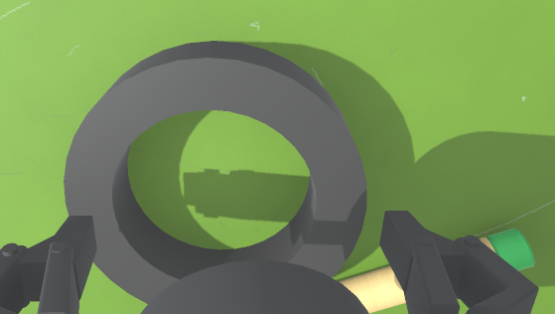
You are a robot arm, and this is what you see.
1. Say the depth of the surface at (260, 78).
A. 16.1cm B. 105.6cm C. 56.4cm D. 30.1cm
A.
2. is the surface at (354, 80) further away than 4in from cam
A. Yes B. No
A.
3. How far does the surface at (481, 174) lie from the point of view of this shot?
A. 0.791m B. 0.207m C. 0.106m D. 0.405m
B.
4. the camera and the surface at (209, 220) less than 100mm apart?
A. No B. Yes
A.
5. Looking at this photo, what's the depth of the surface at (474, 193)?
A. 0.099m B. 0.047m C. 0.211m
C.
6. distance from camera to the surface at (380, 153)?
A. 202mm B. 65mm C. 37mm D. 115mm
A.
